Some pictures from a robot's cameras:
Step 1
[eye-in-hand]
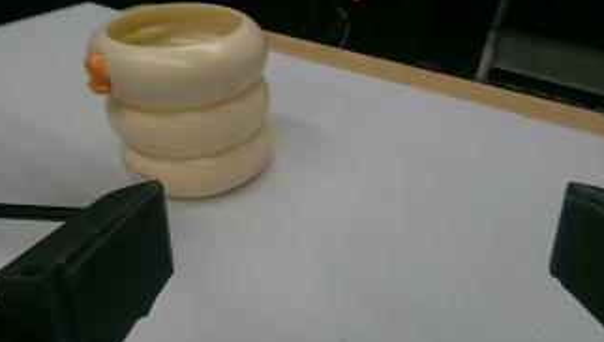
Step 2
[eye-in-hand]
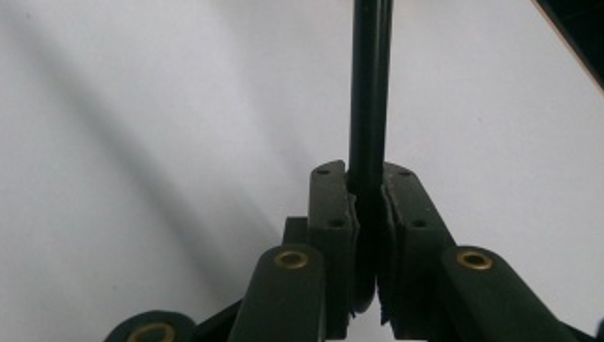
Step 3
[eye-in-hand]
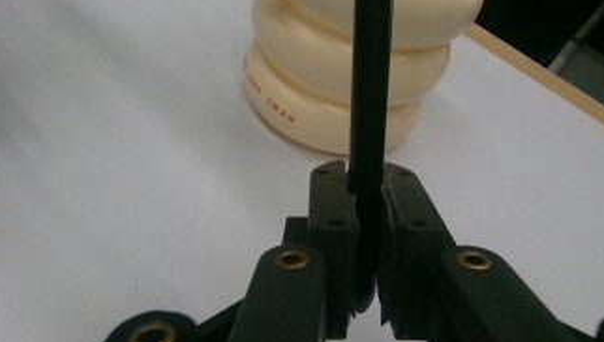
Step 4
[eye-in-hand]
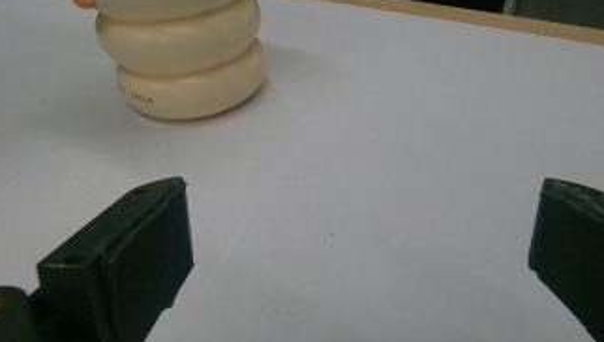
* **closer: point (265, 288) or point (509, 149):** Point (265, 288).
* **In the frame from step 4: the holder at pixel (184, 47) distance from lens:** 23.7 cm.
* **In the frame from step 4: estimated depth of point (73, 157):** 25.3 cm.
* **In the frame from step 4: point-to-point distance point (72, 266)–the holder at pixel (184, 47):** 19.5 cm.
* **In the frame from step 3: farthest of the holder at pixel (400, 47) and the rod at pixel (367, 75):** The holder.
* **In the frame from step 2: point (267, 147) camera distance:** 13.0 cm.
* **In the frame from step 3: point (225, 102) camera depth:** 22.6 cm.
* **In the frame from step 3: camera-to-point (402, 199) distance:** 7.3 cm.
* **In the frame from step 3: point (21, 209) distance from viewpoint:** 15.8 cm.
